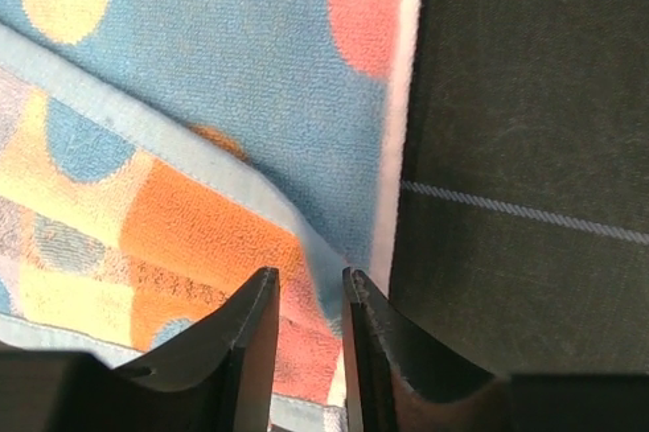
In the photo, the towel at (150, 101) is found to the left of the gripper.
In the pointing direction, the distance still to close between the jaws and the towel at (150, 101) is 0.064 m.
